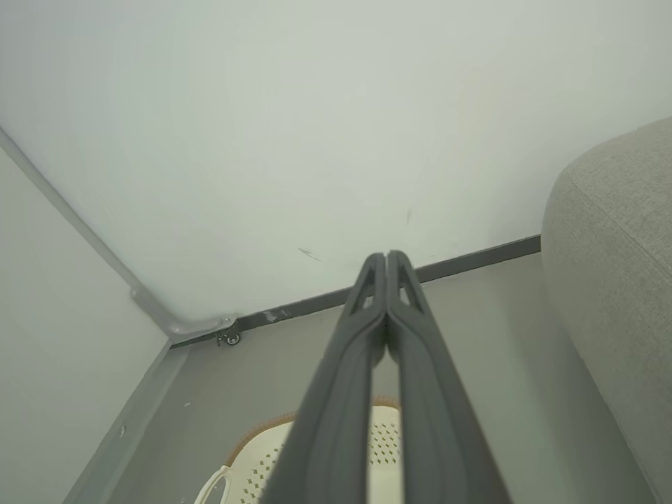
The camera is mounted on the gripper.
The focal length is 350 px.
Please report the distance between the lens and the spot at column 321, row 305. Give it in centimeters. Leave out the unit.
Answer: 96.8
Please report the distance between the lens and the spot at column 607, row 282. Give it in centimeters. Leave out the unit.
Answer: 30.9
Please report the distance between the lens and the spot at column 548, row 404. Give it in centimeters. Leave out the unit.
Answer: 50.9
